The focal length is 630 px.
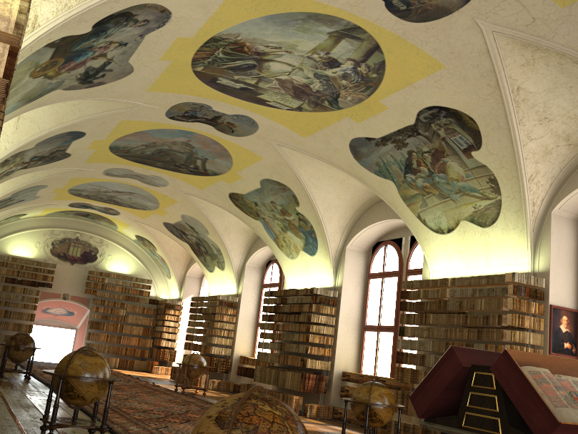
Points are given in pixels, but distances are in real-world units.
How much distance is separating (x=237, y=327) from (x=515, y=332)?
15761 mm

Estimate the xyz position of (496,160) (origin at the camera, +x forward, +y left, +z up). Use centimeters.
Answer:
(1309, -426, 116)

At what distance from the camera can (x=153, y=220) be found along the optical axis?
29680mm

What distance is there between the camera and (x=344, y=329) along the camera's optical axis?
19759 millimetres

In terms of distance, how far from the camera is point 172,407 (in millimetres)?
16582

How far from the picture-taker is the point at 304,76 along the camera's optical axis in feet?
44.2

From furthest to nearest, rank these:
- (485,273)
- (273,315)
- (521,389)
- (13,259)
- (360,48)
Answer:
(13,259) > (273,315) > (485,273) > (360,48) > (521,389)

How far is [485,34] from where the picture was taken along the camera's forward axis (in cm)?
1056

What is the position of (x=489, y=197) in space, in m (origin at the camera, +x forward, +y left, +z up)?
(13.83, -4.36, 0.42)

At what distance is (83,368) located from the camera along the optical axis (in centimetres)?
1007

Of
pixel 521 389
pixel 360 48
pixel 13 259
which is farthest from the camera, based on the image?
pixel 13 259

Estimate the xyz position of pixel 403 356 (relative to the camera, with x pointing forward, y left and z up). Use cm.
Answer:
(1517, -272, -332)

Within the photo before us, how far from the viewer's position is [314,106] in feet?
48.1

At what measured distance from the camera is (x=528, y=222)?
13.3 metres

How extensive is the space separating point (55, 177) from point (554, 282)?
1737cm

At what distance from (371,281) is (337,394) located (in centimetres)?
363

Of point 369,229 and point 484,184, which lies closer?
point 484,184

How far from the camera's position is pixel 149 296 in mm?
34986

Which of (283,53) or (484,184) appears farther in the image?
(484,184)

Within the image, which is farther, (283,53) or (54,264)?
(54,264)

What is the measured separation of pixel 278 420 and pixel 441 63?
351 inches

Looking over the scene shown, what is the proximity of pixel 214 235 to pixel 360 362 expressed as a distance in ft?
31.3

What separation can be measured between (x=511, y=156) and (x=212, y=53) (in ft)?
20.8
